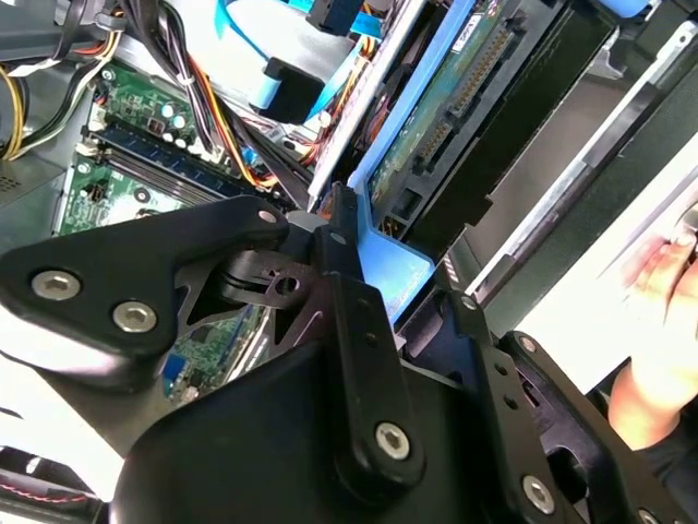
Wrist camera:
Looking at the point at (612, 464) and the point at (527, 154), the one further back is the point at (527, 154).
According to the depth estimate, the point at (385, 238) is 12.9 cm from the camera.
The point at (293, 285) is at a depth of 10.9 cm.
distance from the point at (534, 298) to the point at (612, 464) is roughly 10.0 cm
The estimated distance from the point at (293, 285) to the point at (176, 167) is 22.4 cm.
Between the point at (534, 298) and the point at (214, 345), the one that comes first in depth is the point at (534, 298).
